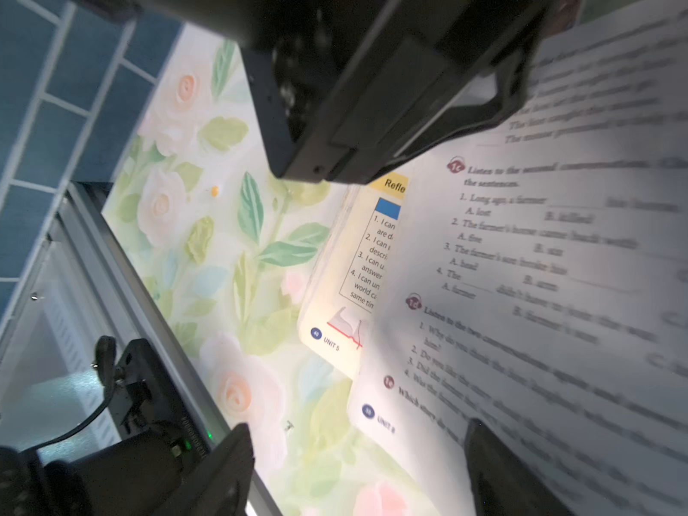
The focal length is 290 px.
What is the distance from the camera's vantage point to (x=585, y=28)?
114 millimetres

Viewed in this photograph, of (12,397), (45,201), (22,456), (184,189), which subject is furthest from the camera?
(12,397)

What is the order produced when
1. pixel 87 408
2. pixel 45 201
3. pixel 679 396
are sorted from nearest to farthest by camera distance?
pixel 679 396 < pixel 87 408 < pixel 45 201

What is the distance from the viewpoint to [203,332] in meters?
0.22

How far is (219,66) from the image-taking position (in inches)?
9.28

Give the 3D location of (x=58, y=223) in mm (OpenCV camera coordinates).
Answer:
(-321, -36, 330)

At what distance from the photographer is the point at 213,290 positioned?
0.725 ft

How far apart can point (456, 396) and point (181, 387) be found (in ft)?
0.68

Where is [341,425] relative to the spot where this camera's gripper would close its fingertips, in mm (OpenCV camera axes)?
(-3, 39, 73)

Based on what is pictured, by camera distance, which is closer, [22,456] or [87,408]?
[22,456]

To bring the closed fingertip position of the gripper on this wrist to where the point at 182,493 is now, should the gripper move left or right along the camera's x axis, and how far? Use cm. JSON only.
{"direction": "left", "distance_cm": 3.9}

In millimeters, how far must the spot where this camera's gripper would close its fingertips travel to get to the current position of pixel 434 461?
73

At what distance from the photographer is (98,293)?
286 mm

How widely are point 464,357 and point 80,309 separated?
36.9 centimetres

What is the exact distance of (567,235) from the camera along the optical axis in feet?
0.36

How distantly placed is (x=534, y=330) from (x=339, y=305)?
0.10 metres

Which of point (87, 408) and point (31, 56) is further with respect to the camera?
point (87, 408)

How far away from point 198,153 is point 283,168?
21.1 cm

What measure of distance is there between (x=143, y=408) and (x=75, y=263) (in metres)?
0.18

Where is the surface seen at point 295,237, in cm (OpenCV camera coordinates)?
(-3.2, -1.2, 19.1)

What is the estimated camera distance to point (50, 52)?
0.828 feet

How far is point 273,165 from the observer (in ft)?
0.23

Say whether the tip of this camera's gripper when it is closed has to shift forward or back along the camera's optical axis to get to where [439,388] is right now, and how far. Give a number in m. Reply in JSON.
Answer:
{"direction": "forward", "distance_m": 0.044}

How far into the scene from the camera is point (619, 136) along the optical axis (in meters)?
0.10

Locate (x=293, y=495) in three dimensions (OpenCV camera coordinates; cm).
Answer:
(-3.2, 13.8, 17.8)

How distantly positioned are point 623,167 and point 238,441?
0.505 feet

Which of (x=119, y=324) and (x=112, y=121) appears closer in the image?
(x=119, y=324)
